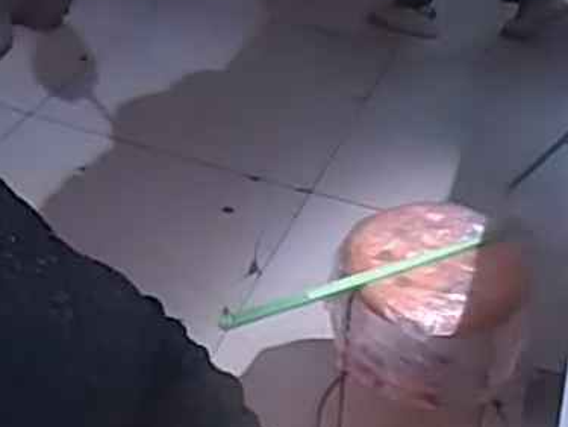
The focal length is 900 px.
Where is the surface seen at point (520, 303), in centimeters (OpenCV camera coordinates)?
(36.5, 13.8, 139.6)

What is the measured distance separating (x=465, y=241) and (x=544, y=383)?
0.35 metres

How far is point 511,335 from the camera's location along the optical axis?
1.42m

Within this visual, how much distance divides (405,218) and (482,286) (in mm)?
195

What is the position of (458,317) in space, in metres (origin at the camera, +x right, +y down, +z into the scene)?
(0.268, 0.157, 1.391)

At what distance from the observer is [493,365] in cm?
145.4

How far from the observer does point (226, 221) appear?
2447 mm

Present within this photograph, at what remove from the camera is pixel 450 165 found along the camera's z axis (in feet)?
9.54

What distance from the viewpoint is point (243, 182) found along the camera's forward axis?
8.424ft

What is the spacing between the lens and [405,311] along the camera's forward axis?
4.665 feet

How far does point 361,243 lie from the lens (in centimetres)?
154.1

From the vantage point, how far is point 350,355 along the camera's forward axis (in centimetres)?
158.4

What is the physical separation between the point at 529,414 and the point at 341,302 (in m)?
0.46

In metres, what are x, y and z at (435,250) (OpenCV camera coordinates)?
(0.251, 0.060, 1.492)

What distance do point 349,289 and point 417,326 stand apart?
0.415 ft

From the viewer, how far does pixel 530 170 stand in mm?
2557

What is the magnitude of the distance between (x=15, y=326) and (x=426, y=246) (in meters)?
1.30
